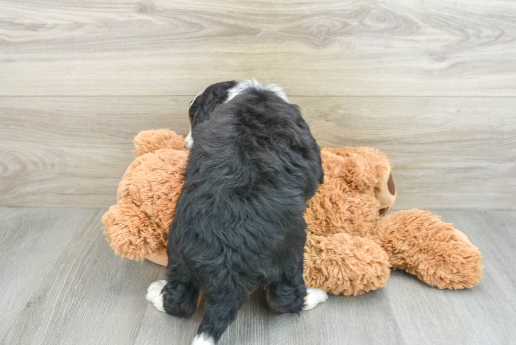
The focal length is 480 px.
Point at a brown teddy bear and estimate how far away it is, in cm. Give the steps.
Position in the image: (328, 216)
Endpoints: (118, 190), (478, 253)
Size in pixels = √((478 - 118)² + (253 - 190)²) = 365 px
Physical size ≈ 45.0 cm
Depth = focal length · physical size / size in pixels = 480 · 45.0 / 365 = 59.2 cm
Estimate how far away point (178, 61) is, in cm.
67.7
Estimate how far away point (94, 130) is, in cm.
72.6
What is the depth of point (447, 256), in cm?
58.4
